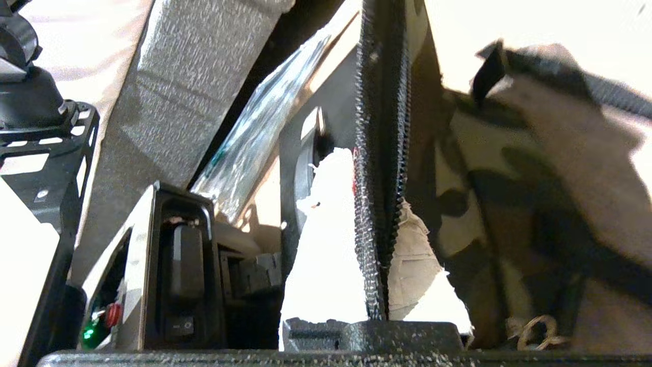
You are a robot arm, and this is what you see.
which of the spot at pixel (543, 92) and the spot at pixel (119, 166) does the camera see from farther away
the spot at pixel (119, 166)
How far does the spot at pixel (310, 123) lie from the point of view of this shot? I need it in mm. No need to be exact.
~327 millimeters
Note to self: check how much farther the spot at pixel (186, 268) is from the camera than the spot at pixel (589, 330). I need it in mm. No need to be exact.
~104 millimeters
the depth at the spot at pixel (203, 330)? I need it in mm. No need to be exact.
~353 millimeters
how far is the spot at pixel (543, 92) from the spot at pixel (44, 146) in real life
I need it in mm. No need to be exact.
~712 millimeters
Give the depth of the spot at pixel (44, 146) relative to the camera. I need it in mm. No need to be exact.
~533 millimeters
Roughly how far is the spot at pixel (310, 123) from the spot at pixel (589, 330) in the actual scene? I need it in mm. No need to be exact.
~295 millimeters
